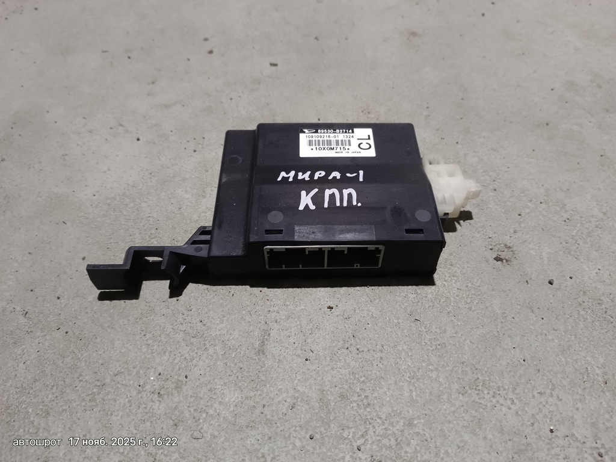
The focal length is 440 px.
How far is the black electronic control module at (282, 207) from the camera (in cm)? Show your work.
Edge pixels: (85, 268), (444, 247)
Actual size ≈ 24.2 cm
Size in pixels = sqrt((444 - 85)^2 + (268 - 247)^2) = 360 px
Depth = focal length * actual size / size in pixels = 440 * 24.2 / 360 = 29.6 cm
